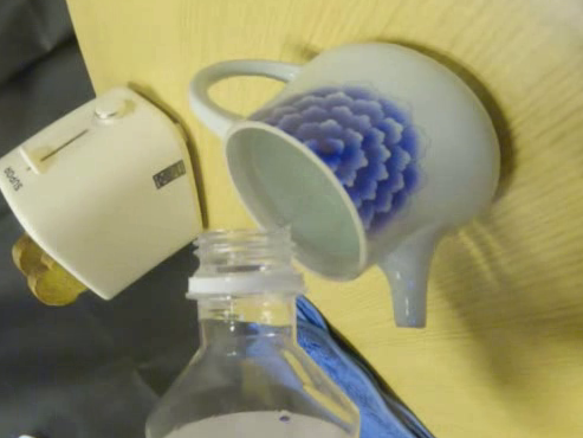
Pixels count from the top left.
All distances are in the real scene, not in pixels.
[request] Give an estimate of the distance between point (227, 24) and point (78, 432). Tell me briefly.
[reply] The 3D distance between point (227, 24) and point (78, 432) comes to 52.6 cm.
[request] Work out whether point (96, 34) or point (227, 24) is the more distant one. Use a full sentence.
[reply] Seen from the camera, of point (96, 34) and point (227, 24) the further one is point (96, 34).
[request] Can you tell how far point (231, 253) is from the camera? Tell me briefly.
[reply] Along the camera's viewing axis, point (231, 253) is 9.9 cm out.
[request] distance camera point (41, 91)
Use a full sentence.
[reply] From the viewpoint of this photo, point (41, 91) is 57.2 cm away.
